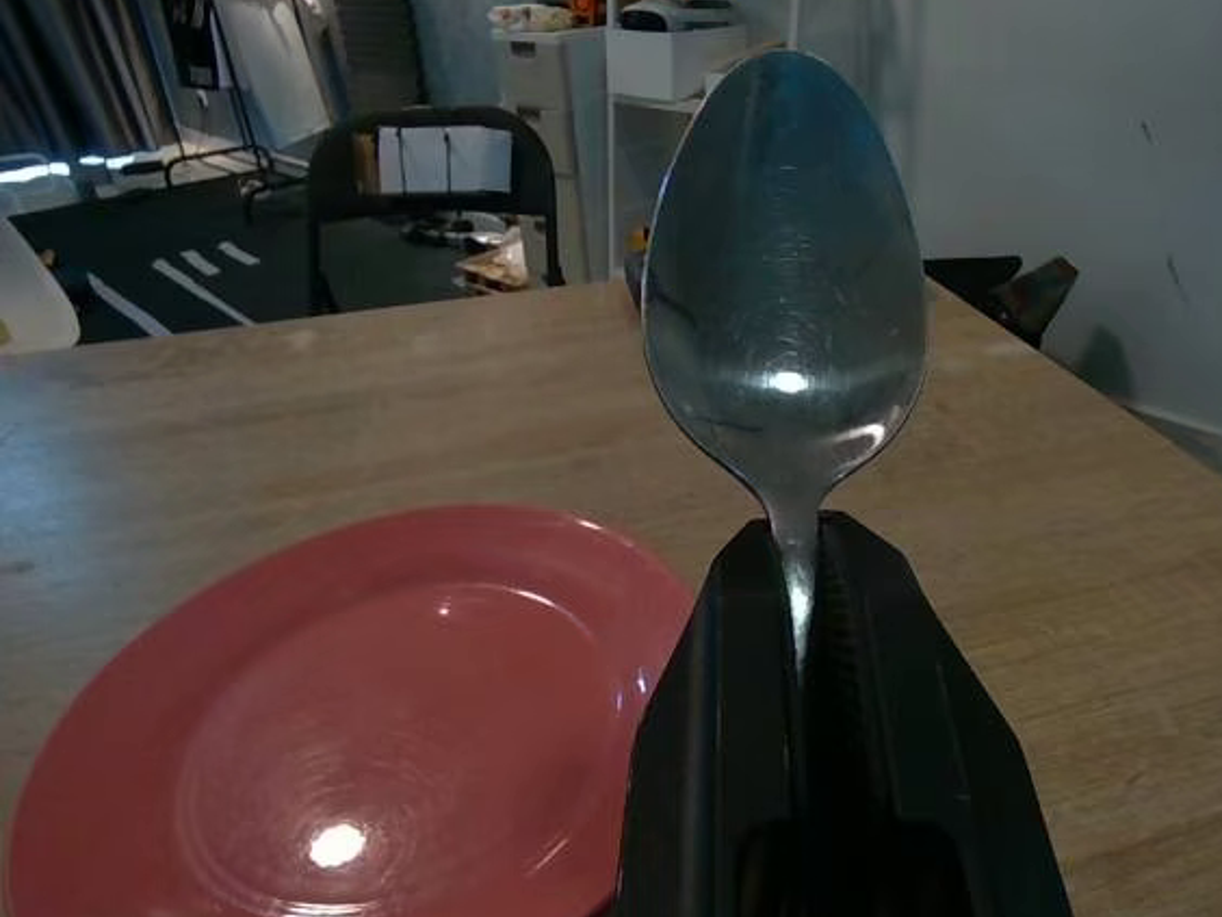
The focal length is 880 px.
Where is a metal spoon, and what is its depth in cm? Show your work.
Pixel: (783, 304)
Endpoints: (648, 364), (921, 364)
Size in the image = 921 - 648 = 273 px
Real size ≈ 3.9 cm
Distance from the camera = focal length · real size / size in the image = 880 · 3.9 / 273 = 12.6 cm
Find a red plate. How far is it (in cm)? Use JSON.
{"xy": [358, 755], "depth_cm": 28.0}
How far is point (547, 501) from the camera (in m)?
0.413
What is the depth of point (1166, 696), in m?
0.297
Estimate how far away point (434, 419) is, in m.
0.494
